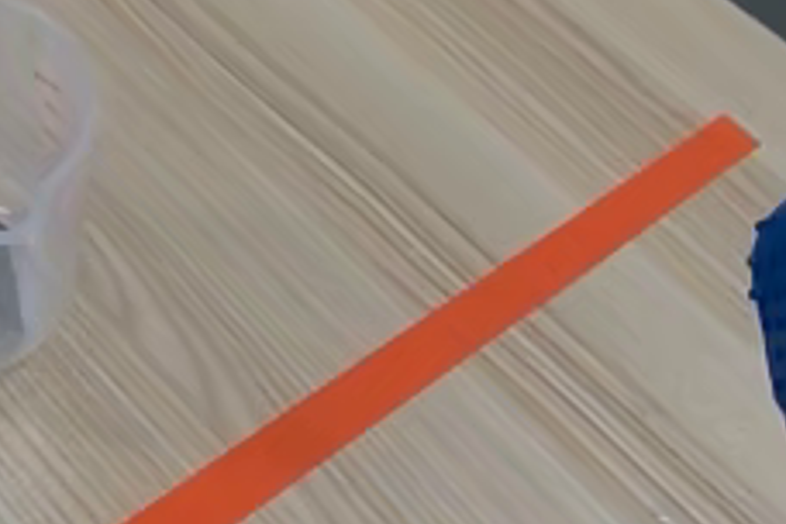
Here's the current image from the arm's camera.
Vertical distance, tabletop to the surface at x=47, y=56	7.9 cm
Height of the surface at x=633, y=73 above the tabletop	0.0 cm
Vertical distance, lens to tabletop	35.3 cm
